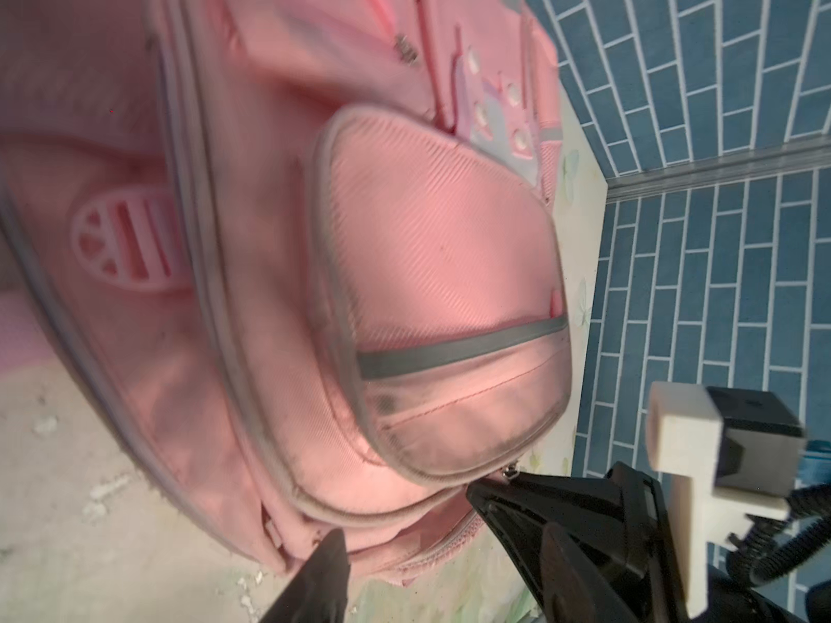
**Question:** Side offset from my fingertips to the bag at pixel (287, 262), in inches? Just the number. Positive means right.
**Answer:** -2.2

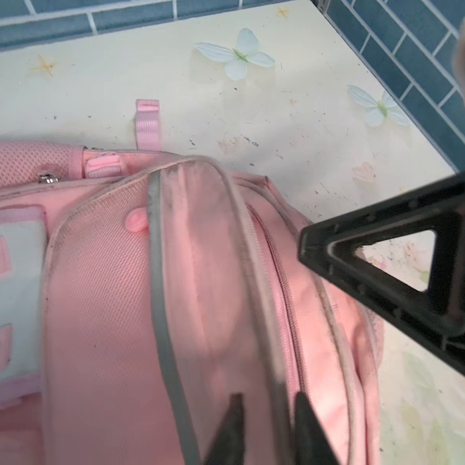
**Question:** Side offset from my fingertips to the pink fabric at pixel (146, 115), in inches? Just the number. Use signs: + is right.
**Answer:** -5.7

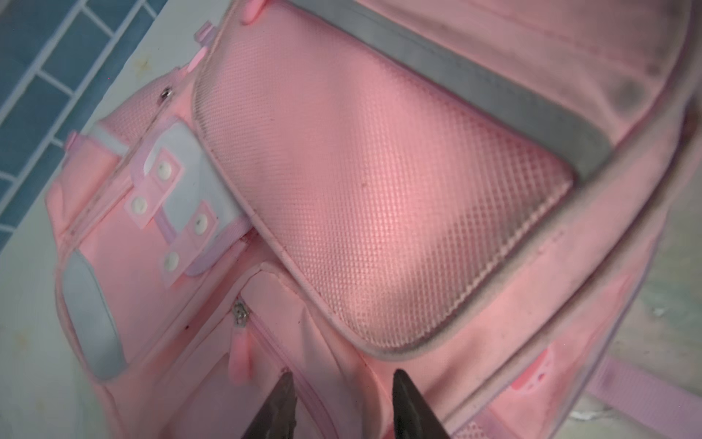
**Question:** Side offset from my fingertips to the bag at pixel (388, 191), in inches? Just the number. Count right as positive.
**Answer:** 0.8

